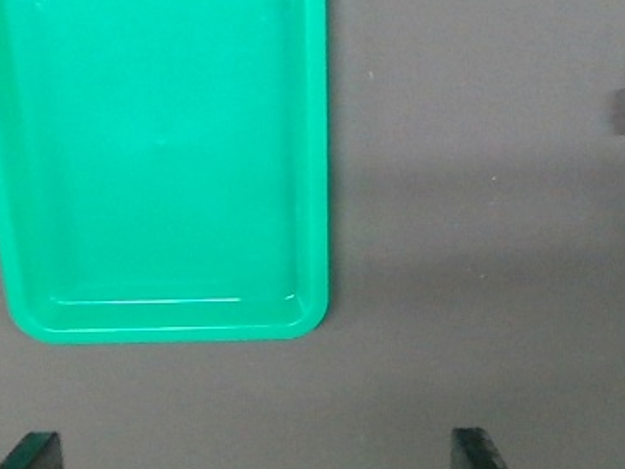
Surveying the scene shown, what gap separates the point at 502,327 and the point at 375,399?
13.2cm

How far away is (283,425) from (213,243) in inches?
7.47

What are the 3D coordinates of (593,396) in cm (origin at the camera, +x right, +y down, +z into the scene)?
(26.0, 15.0, 61.9)

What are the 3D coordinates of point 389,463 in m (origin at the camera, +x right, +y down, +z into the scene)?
(0.073, 0.218, 0.638)

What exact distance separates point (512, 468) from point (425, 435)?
0.095m

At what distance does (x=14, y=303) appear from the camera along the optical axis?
541 millimetres

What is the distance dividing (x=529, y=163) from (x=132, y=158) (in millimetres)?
323

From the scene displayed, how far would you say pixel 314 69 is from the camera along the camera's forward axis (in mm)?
484

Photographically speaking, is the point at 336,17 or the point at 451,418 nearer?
the point at 336,17

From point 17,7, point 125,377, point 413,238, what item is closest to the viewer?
point 17,7

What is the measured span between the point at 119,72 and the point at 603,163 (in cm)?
39.6

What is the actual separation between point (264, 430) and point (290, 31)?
359 mm

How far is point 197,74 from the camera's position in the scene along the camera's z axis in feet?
1.679

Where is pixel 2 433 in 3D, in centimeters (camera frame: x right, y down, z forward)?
(-29.0, 18.7, 61.7)

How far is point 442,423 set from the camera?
62.5cm

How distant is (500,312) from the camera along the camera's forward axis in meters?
0.587

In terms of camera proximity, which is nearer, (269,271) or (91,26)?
(91,26)

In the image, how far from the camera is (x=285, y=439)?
0.626 m

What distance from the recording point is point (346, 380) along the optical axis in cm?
60.7

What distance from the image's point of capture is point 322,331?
1.932ft

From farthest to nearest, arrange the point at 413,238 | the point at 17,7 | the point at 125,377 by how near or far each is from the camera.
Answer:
the point at 125,377, the point at 413,238, the point at 17,7

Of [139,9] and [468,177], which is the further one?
[468,177]

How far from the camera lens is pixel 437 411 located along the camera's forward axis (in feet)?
2.033
